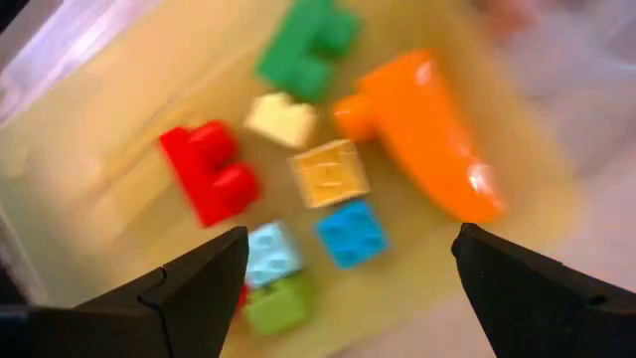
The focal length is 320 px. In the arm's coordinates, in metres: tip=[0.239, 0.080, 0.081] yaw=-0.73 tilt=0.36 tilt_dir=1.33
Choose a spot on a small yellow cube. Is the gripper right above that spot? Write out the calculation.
Small yellow cube: at (328, 173)
Where the gripper would land: (362, 211)
Offset right in the picture: about -0.019 m
Offset up in the picture: about 0.021 m
Picture right, in the arm's axes = (cos(yaw), sin(yaw)) = (cos(-0.73), sin(-0.73)) = (0.745, -0.667)
Picture up, in the arm's axes = (-sin(yaw), cos(yaw)) = (0.667, 0.745)
Move = offset right * picture right + offset up * picture up = -0.019 * (0.745, -0.667) + 0.021 * (0.667, 0.745) = (0.000, 0.028) m
New position = tip + move = (0.239, 0.080) + (0.000, 0.028) = (0.239, 0.108) m
Length of the move = sqrt(0.000^2 + 0.028^2) = 0.028 m
Lined up (within 0.02 m)? 0.028 >= 0.02, so no
